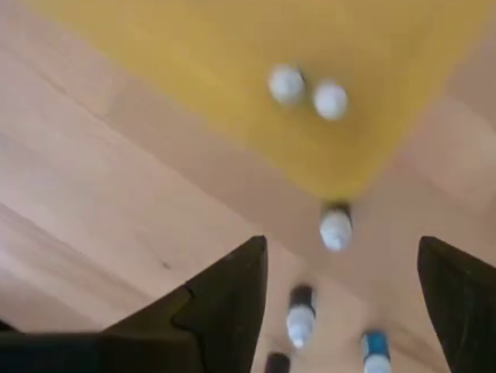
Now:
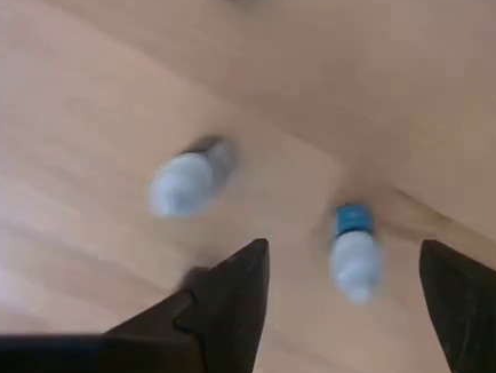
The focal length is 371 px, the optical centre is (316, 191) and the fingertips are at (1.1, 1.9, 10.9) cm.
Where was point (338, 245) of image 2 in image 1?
[368, 361]
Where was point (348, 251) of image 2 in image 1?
[374, 367]
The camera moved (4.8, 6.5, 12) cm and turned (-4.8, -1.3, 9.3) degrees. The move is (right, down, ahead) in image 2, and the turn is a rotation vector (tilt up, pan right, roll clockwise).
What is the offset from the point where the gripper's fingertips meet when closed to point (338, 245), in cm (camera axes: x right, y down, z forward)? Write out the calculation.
In image 1: (368, 361)
Lens distortion: small
Without the rotation = (368, 361) rotated by (4.8, 1.3, -9.3) degrees = (398, 315)
Disparity in y = 315 - 245 = 70 px
Pixels from centre = 315 - 191 = 124 px
Depth = (focal length * move down - pixels from centre * move ahead) / disparity = (371 * 6.5 - 124 * 12) / 70 = (2411.5 - 1488) / 70 = 923.5 / 70 = 13.2 cm
Right of the camera = (x - centre x) * depth / focal length = (338 - 316) * 13.2 / 371 = 0.8 cm
Down from the camera = (y - centre y) * depth / focal length = (245 - 191) * 13.2 / 371 = 1.9 cm
From the fingertips = (right, down, depth) - fingertips = (0.8, 1.9, 13.2) - (1.1, 1.9, 10.9) = (-0.3, 0.0, 2.3) cm
Would closing now pinch that exact spot? no
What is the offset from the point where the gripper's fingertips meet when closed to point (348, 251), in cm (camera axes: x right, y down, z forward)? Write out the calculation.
In image 1: (374, 367)
Lens distortion: small
Without the rotation = (374, 367) rotated by (4.8, 1.3, -9.3) degrees = (405, 319)
Disparity in y = 319 - 251 = 68 px
Pixels from centre = 319 - 191 = 128 px
Depth = (focal length * move down - pixels from centre * move ahead) / disparity = (371 * 6.5 - 128 * 12) / 68 = (2411.5 - 1536) / 68 = 875.5 / 68 = 12.9 cm
Right of the camera = (x - centre x) * depth / focal length = (348 - 316) * 12.9 / 371 = 1.1 cm
Down from the camera = (y - centre y) * depth / focal length = (251 - 191) * 12.9 / 371 = 2.1 cm
From the fingertips = (right, down, depth) - fingertips = (1.1, 2.1, 12.9) - (1.1, 1.9, 10.9) = (0.0, 0.2, 2.0) cm
Would closing now pinch that exact spot? no
